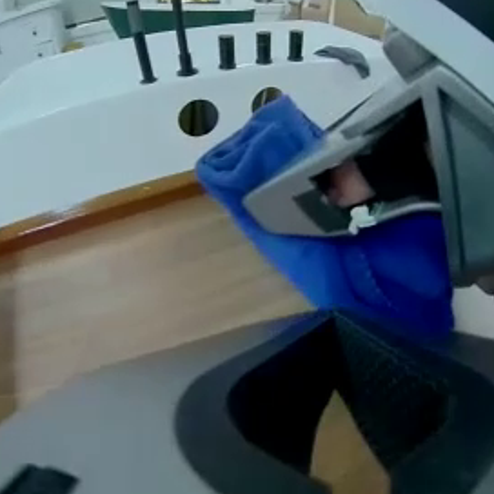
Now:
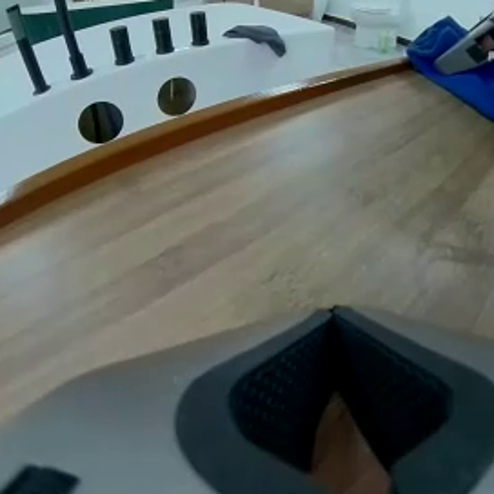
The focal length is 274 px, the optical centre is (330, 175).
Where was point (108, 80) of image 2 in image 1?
[210, 81]
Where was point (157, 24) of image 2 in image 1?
[260, 37]
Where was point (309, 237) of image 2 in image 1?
hidden
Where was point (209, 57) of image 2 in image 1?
[302, 72]
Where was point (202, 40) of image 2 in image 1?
[297, 56]
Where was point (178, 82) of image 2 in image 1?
[271, 92]
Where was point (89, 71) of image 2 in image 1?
[195, 71]
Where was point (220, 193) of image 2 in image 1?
hidden
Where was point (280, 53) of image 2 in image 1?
[364, 75]
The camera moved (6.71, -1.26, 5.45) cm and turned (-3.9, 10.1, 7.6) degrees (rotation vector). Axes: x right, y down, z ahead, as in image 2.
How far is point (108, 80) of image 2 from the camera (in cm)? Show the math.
In image 1: (210, 81)
Lens distortion: too large to triangulate
Depth by eye ≈ 51.0 cm
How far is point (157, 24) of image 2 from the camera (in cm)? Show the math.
In image 1: (260, 37)
Lens distortion: too large to triangulate
Depth by eye ≈ 54.6 cm
